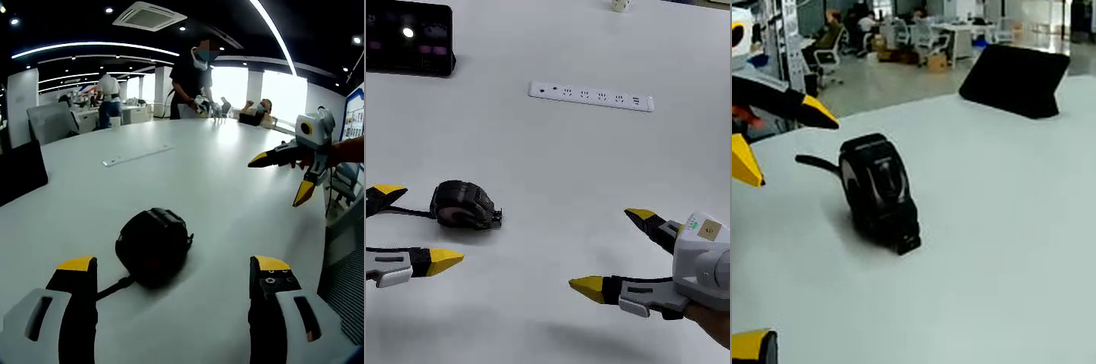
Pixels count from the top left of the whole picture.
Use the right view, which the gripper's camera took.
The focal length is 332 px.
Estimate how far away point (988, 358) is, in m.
0.195
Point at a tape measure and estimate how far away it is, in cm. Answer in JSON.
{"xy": [880, 188], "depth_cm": 29.0}
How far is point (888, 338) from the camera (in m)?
0.213
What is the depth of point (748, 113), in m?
0.296
